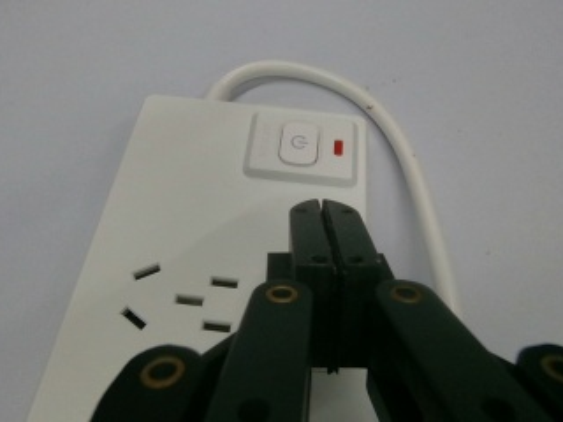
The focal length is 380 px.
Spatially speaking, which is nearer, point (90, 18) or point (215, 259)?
point (215, 259)

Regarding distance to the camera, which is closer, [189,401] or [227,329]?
[189,401]

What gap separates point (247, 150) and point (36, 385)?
102 millimetres

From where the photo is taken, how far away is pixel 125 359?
101 mm

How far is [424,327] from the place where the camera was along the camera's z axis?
63 millimetres

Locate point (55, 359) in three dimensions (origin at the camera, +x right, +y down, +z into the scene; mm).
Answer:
(-60, 40, 101)

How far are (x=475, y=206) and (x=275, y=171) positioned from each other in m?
0.09

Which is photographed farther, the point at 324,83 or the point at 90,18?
the point at 90,18

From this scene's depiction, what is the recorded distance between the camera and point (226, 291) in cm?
11.1

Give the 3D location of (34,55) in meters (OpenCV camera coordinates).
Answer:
(-0.123, -0.077, 0.188)

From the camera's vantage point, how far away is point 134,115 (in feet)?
0.57

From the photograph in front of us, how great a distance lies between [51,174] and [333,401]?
14.2 centimetres

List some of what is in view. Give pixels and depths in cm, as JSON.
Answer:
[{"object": "socket", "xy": [182, 299], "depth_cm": 10.9}]

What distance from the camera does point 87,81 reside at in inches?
7.13

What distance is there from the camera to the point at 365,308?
78 mm

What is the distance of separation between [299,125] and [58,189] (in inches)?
3.95

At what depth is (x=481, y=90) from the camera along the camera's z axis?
0.612ft

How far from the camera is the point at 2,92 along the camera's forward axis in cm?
17.7
